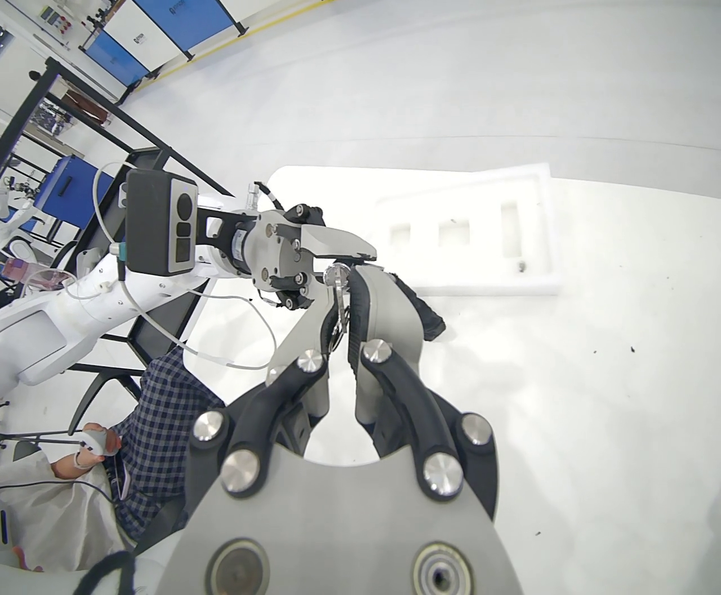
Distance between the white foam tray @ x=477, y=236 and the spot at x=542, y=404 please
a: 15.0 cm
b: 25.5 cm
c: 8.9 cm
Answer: b
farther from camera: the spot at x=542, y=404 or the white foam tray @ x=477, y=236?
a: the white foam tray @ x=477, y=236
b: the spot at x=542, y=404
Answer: a
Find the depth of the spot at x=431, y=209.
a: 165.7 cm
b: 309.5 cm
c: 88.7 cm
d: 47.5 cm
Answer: d
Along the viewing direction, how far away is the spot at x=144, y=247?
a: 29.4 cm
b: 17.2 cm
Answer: b
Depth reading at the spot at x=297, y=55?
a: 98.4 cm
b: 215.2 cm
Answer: b
